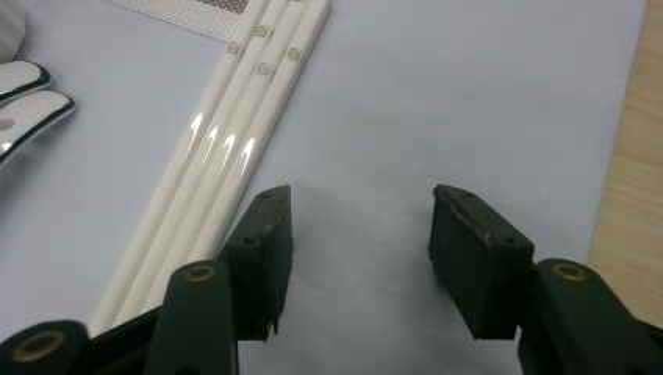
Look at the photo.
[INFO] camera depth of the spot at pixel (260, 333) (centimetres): 7.1
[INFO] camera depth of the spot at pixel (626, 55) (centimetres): 13.0
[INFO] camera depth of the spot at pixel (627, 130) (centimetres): 13.7
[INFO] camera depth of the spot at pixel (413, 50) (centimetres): 13.2
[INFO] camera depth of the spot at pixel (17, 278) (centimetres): 10.8
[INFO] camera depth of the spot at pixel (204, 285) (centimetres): 6.0
